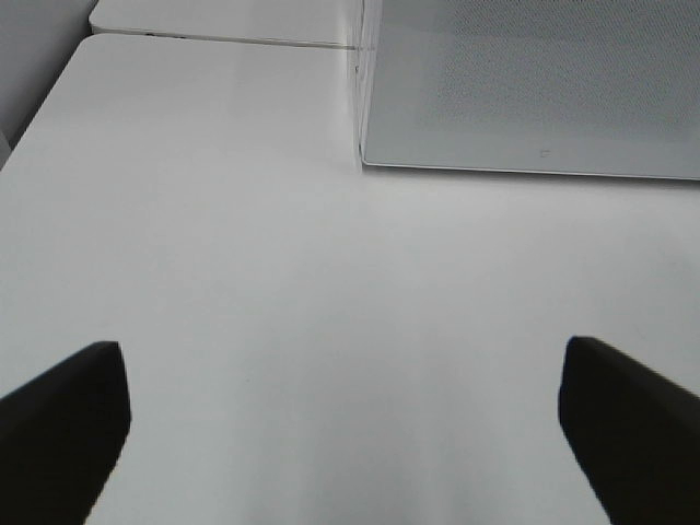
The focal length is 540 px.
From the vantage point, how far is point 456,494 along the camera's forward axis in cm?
32.7

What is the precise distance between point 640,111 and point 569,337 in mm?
204

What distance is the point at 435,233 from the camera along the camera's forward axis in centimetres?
46.5

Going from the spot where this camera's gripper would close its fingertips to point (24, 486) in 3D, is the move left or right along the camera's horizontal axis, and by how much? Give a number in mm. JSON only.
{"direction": "left", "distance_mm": 50}

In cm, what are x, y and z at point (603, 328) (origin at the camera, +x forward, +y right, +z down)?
(40.9, 19.2, 6.8)

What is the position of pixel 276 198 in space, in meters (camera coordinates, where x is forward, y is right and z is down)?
(0.493, -0.066, -0.037)

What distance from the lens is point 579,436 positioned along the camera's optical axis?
0.380 ft

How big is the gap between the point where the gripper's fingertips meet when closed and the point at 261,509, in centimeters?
23.9

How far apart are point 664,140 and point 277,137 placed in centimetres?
35.7

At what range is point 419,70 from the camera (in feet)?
1.412

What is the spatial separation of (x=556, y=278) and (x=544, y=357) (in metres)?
0.079

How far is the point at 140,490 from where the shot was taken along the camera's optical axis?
0.323 metres

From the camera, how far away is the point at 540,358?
387 mm

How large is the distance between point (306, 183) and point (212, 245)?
10.9cm

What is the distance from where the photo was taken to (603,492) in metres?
0.105

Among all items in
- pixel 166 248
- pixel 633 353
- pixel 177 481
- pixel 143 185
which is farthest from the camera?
pixel 143 185

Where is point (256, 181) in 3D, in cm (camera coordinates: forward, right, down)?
(50.7, -8.6, -5.4)

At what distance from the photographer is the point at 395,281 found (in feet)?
1.422

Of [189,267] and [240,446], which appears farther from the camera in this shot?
[189,267]

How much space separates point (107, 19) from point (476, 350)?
2.049 feet

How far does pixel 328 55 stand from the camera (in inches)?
25.90

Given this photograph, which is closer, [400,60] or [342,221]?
[400,60]

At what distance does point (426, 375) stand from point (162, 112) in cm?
39.2

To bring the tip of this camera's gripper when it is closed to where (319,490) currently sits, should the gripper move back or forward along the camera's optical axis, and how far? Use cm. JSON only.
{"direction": "forward", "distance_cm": 20.5}

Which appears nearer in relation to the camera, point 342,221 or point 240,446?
point 240,446

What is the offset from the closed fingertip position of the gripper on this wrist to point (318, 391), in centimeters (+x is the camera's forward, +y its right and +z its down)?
(24.8, -2.0, 7.2)

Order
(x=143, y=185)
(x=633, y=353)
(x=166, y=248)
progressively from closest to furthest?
(x=633, y=353) < (x=166, y=248) < (x=143, y=185)
